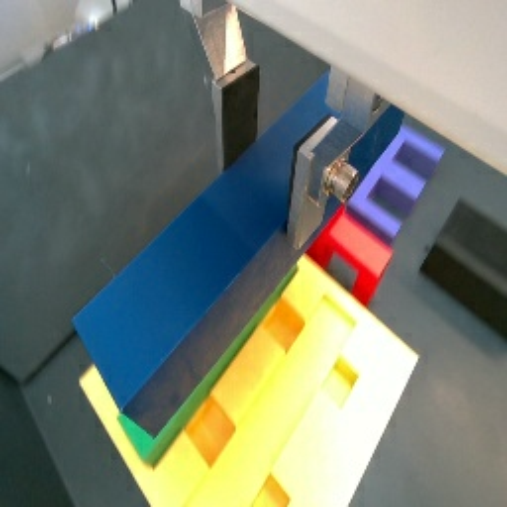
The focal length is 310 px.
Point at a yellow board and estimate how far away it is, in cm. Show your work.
Location: (304, 408)
Edge pixels: (138, 479), (399, 342)
Size in pixels = √((399 − 138)² + (479 − 342)²) = 295 px
Real size ≈ 25.5 cm
Depth = focal length × real size / size in pixels = 310 × 25.5 / 295 = 26.8 cm
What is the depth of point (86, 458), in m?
0.313
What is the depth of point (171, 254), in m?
0.140
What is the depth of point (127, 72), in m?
0.389
